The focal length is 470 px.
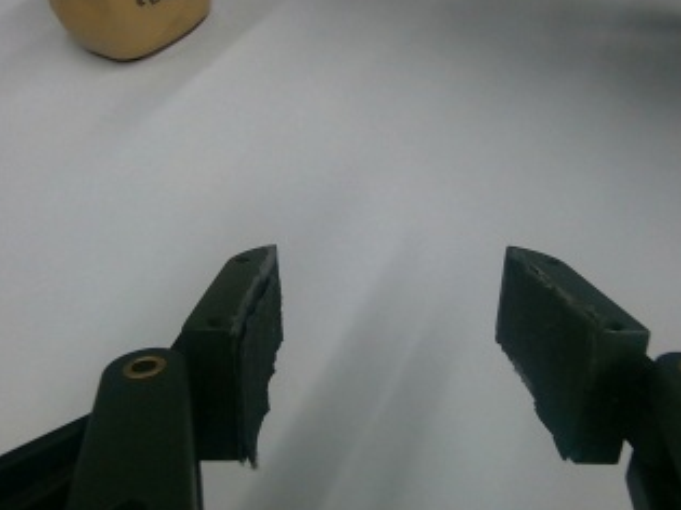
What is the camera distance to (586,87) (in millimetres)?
261

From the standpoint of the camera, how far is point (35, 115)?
23.6cm

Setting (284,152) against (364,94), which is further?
(364,94)

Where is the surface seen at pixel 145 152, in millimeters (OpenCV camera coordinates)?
(-93, -49, 227)

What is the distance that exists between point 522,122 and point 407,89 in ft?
0.208

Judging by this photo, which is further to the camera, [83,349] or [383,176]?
[383,176]

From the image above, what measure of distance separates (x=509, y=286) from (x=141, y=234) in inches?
6.34

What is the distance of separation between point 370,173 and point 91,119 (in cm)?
14.2

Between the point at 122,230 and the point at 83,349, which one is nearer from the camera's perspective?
the point at 83,349

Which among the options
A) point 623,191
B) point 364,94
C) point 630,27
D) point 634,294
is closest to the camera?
point 634,294

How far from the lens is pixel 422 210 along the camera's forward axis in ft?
0.703

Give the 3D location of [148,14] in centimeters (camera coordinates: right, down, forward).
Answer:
(-9.8, -12.3, 24.1)

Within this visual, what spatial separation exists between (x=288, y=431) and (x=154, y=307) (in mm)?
72

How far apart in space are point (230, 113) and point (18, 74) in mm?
117

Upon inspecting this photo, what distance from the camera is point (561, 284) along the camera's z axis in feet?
0.273

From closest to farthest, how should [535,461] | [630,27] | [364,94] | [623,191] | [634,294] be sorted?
[535,461] → [634,294] → [623,191] → [364,94] → [630,27]

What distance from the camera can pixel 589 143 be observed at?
0.239 meters

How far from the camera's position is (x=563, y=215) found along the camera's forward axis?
0.216 m

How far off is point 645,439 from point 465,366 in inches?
4.43

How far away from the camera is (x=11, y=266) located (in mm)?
194

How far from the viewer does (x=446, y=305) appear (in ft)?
0.628

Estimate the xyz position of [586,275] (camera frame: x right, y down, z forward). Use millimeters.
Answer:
(107, 9, 200)

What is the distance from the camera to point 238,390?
7.3 centimetres
